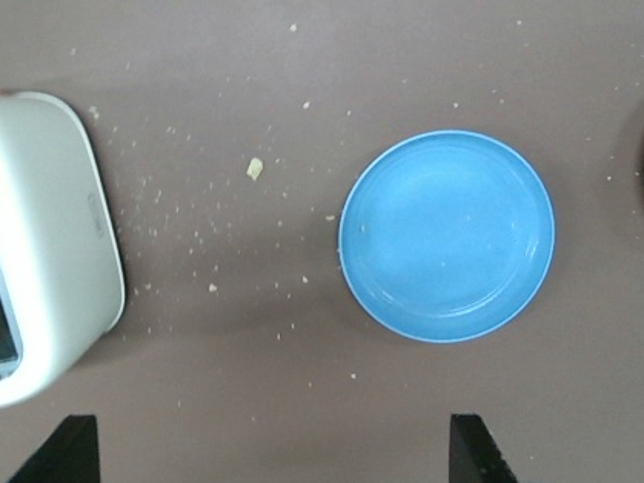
<question>What is the depth value of the point at (79, 339) in millimeters? Use a full sentence.</question>
<answer>Looking through the camera, the point at (79, 339) is about 457mm away.</answer>
<question>Nearer to camera: the point at (29, 71), or the point at (575, 429)? Use a full sentence.</question>
<answer>Of the point at (29, 71) and the point at (575, 429), the shallower in depth is the point at (29, 71).</answer>
<question>Which of the point at (132, 399) or the point at (94, 237) is the shorter distance from the camera? Use a full sentence.</question>
<answer>The nearer to the camera, of the point at (132, 399) and the point at (94, 237), is the point at (94, 237).</answer>
